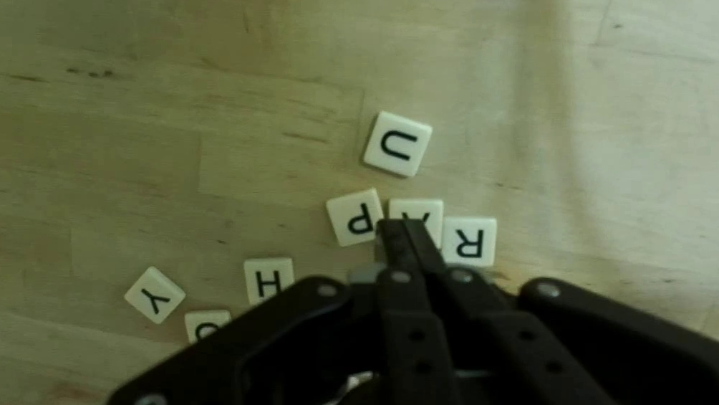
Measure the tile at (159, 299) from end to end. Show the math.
Actual span: about 1.9 cm
Edges: (137, 280), (172, 310)
Span in pixels = sqrt((172 - 137)^2 + (310 - 280)^2) = 46 px
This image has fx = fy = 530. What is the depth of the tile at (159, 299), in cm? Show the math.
Distance = focal length * actual span / span in pixels = 530 * 1.9 / 46 = 21.9 cm
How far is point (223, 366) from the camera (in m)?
0.095
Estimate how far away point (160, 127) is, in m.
0.192
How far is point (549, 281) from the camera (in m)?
0.123
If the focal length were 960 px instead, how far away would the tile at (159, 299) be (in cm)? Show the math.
Distance = focal length * actual span / span in pixels = 960 * 1.9 / 46 = 39.7 cm
